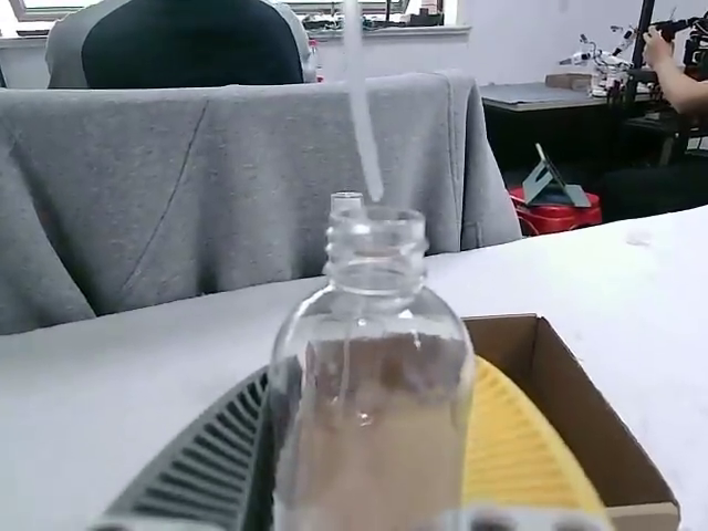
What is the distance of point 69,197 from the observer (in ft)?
1.359

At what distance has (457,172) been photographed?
537 mm

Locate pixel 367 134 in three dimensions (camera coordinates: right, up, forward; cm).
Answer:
(1.3, 12.4, 46.6)

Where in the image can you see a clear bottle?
[370,321]

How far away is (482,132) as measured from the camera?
539mm

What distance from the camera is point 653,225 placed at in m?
0.618

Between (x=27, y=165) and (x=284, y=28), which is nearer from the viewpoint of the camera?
(x=27, y=165)

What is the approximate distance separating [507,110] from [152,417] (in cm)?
178.3

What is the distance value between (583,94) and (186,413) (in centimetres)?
205.4

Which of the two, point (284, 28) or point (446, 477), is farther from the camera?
point (284, 28)

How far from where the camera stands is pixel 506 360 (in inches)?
13.38

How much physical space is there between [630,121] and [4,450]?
202.1cm

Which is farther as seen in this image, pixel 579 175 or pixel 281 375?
pixel 579 175

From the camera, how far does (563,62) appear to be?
228.4cm

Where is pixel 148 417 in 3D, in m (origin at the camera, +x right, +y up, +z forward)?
(-0.138, -0.101, 0.336)

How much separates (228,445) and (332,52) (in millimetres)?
2170

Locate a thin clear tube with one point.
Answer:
[363, 111]

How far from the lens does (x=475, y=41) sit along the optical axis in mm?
2162

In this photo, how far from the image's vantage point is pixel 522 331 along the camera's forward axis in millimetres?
331
